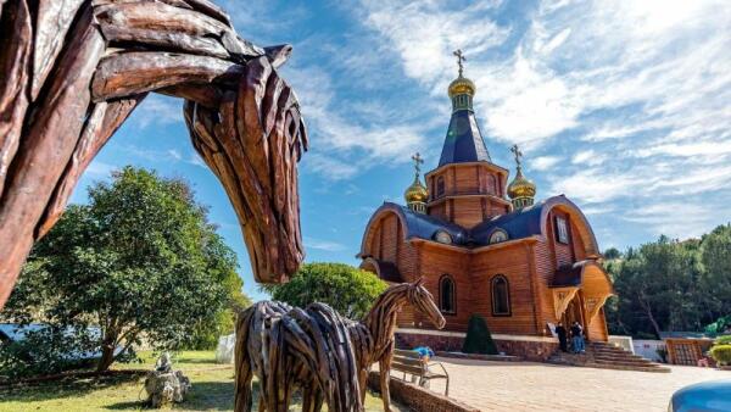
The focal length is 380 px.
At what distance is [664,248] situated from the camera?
39625 mm

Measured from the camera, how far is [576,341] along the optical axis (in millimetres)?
18078

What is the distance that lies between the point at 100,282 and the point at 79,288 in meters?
0.68

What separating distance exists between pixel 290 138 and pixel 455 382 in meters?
10.9

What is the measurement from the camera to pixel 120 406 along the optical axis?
733 centimetres

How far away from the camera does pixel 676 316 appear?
1512 inches

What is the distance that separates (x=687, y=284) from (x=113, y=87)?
51.2 metres

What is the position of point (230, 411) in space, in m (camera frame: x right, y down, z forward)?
(-2.41, 3.68, 6.82)

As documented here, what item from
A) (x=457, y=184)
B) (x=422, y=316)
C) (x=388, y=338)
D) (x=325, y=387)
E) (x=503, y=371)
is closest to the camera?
(x=325, y=387)

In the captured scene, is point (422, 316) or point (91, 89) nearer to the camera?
point (91, 89)

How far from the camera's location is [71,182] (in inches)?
23.7

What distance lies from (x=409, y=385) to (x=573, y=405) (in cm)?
328

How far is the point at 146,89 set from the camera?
734 mm

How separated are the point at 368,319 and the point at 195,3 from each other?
5.61 meters

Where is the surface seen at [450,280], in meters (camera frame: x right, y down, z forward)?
(4.74, 4.20, 21.33)

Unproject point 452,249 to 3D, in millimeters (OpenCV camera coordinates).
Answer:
(4945, 2455, 21609)

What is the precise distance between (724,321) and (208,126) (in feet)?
156

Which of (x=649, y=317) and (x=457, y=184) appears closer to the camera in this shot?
(x=457, y=184)

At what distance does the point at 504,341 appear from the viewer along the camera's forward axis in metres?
18.7

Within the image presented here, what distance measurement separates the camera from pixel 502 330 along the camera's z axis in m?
19.9

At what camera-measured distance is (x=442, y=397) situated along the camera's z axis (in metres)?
6.11

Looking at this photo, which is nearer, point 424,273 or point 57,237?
point 57,237

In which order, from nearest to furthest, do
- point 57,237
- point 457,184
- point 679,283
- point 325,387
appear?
1. point 325,387
2. point 57,237
3. point 457,184
4. point 679,283
